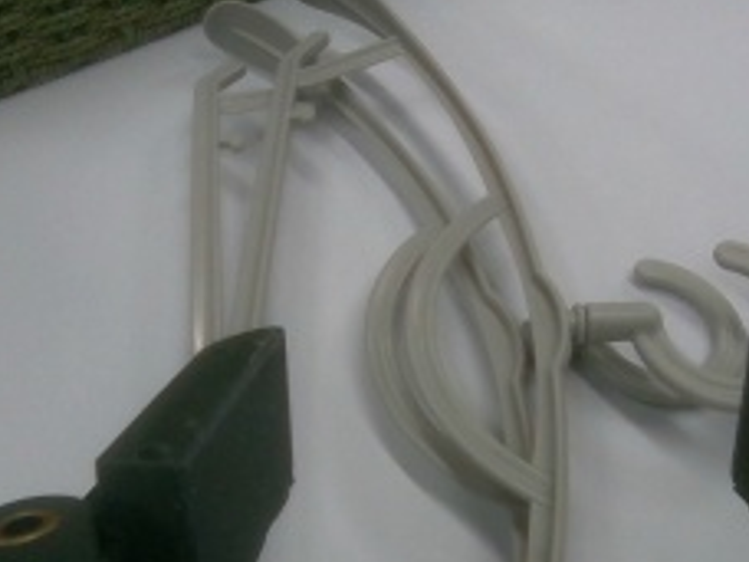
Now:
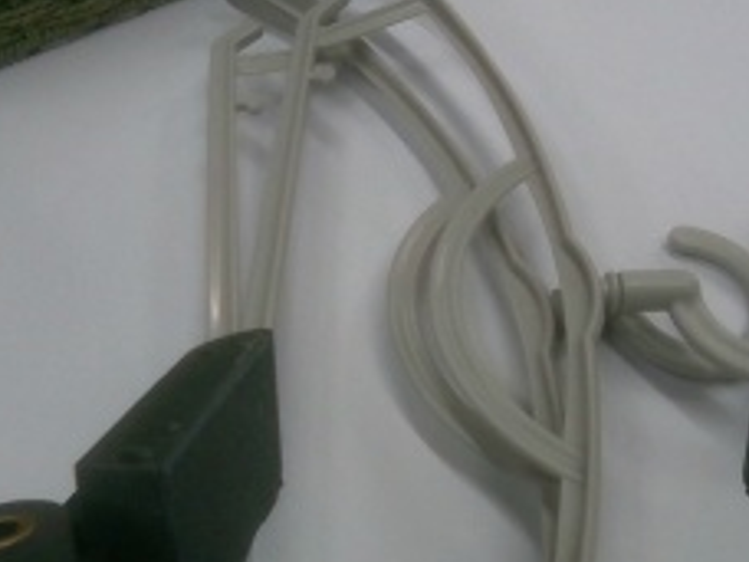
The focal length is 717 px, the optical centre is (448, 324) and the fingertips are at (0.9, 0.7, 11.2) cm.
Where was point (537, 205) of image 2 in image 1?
[508, 239]
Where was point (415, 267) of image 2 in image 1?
[392, 299]
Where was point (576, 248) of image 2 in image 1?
[545, 280]
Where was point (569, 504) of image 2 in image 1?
[538, 527]
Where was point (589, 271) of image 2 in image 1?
[557, 303]
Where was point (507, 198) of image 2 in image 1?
[480, 233]
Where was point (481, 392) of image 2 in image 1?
[454, 420]
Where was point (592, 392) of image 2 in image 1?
[560, 419]
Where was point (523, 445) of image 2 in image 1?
[495, 471]
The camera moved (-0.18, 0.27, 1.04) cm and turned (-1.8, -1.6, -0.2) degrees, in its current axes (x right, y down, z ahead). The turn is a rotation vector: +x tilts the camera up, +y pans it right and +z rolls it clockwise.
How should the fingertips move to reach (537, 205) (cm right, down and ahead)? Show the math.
In image 1: (508, 239)
Lens distortion: small
Corrected for the turn = (508, 239) rotated by (1.8, 1.6, 0.2) degrees = (529, 216)
Shift in y = 216 - 205 = 11 px
Pixels from centre = 216 - 324 = -108 px
Depth = (focal length * move down - pixels from centre * move ahead) / shift = (717 * 0.27 - (-108) * 1.04) / 11 = (193.59 - (-112.32)) / 11 = 305.91 / 11 = 27.8 cm
Right of the camera = (x - centre x) * depth / focal length = (537 - 448) * 27.8 / 717 = 3.5 cm
Down from the camera = (y - centre y) * depth / focal length = (205 - 324) * 27.8 / 717 = -4.6 cm
Offset = (right, down, depth) - fingertips = (3.5, -4.6, 27.8) - (0.9, 0.7, 11.2) = (2.6, -5.3, 16.6) cm
Would the fingertips close on that exact spot? no
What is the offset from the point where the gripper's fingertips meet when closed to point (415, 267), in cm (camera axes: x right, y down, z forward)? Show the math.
In image 1: (392, 299)
Lens distortion: small
Corrected for the turn = (392, 299) rotated by (1.8, 1.6, 0.2) degrees = (412, 276)
Shift in y = 276 - 267 = 9 px, too small to triangulate
Estimated depth ~ 24.7 cm
Right of the camera = (x - centre x) * depth / focal length = (415 - 448) * 24.7 / 717 = -1.1 cm
Down from the camera = (y - centre y) * depth / focal length = (267 - 324) * 24.7 / 717 = -2.0 cm
Offset = (right, down, depth) - fingertips = (-1.1, -2.0, 24.7) - (0.9, 0.7, 11.2) = (-2.0, -2.7, 13.5) cm
Would the fingertips close on that exact spot? no
